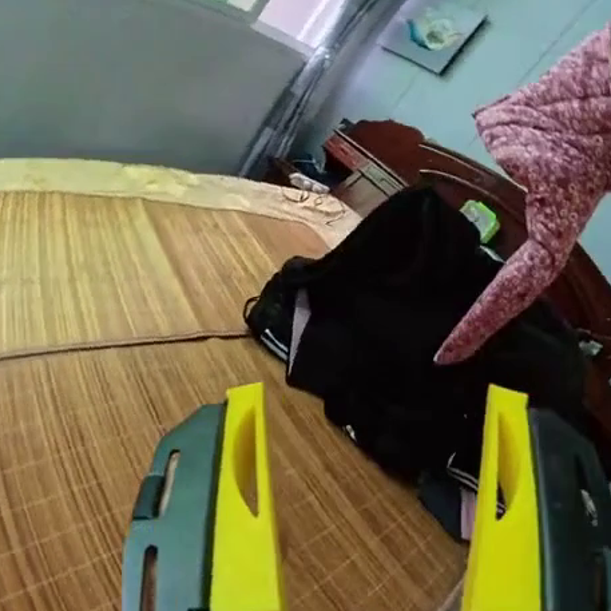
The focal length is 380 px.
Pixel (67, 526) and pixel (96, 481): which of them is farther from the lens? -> Pixel (96, 481).
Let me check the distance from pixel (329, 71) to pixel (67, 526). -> ~2.618 m.
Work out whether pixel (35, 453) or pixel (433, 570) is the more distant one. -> Pixel (433, 570).
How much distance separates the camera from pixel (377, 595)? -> ~0.448 m.
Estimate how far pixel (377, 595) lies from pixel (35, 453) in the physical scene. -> ~0.539 m.
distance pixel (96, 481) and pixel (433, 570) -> ~0.567 m.
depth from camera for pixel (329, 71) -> ~2.258 m.
